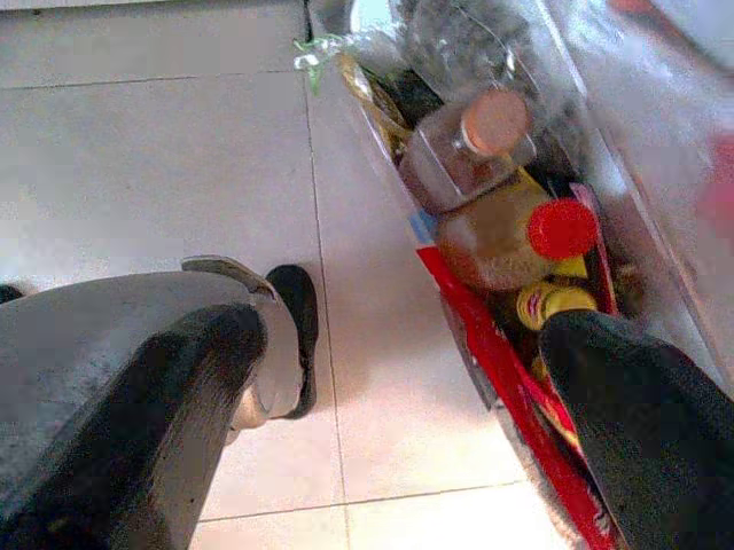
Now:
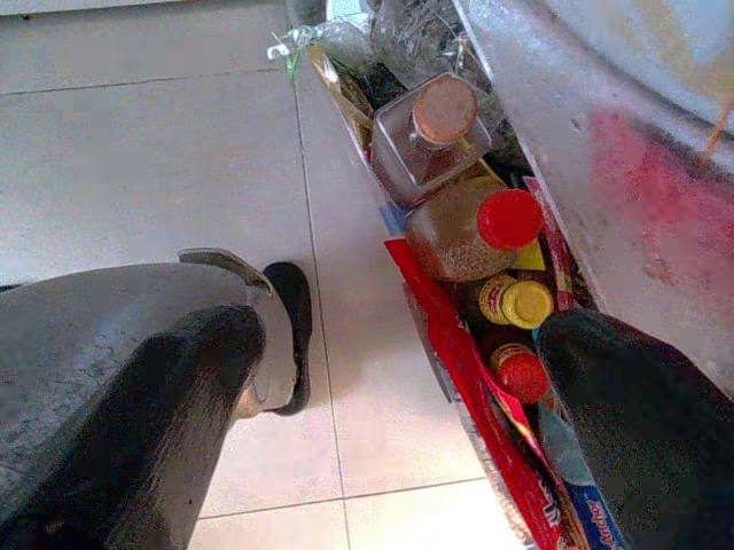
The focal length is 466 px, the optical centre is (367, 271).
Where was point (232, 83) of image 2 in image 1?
[241, 82]
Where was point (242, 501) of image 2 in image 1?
[246, 507]
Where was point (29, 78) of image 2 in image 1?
[33, 74]
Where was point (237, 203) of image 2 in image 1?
[245, 204]
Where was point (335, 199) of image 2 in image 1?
[344, 202]
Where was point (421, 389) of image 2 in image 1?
[428, 394]
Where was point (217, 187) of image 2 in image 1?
[224, 188]
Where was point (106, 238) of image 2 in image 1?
[110, 239]
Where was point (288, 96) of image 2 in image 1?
[298, 97]
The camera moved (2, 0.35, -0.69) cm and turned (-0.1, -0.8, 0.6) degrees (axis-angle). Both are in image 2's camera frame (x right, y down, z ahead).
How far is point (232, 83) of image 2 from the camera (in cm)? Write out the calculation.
Same point in image 1: (241, 82)
Lens distortion: small
Corrected for the turn = (241, 82) rotated by (0.1, 0.8, -0.6) degrees = (246, 83)
Disparity in x = 246 - 232 = 14 px
Pixels from centre = 246 - 367 = -121 px
Depth = (focal length × move right - pixels from centre × move ahead) / disparity = (466 × 2 - (-121) × (-0.69)) / 14 = (932 - 83.49) / 14 = 848.51 / 14 = 60.6 cm
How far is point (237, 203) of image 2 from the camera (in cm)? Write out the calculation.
Same point in image 1: (245, 204)
Lens distortion: small
Corrected for the turn = (245, 204) rotated by (0.1, 0.8, -0.6) degrees = (251, 205)
Disparity in x = 251 - 237 = 14 px
Pixels from centre = 251 - 367 = -116 px
Depth = (focal length × move right - pixels from centre × move ahead) / disparity = (466 × 2 - (-116) × (-0.69)) / 14 = (932 - 80.04) / 14 = 851.96 / 14 = 60.9 cm
